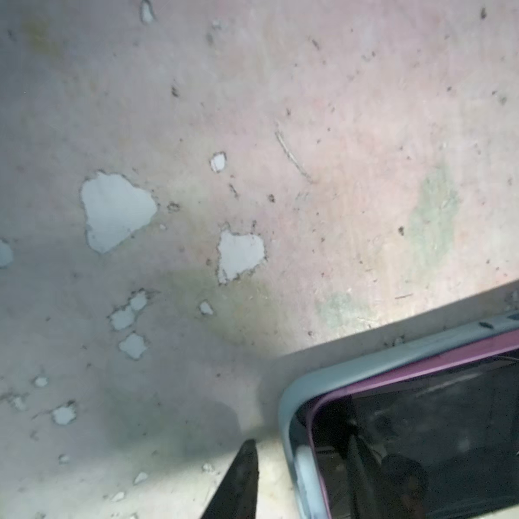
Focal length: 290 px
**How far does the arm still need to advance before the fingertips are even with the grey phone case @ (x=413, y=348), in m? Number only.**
0.016

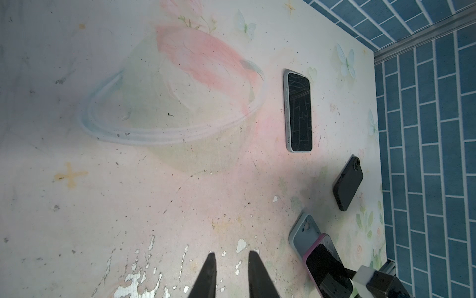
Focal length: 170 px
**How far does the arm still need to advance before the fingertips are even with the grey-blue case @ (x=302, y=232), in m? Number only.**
0.187

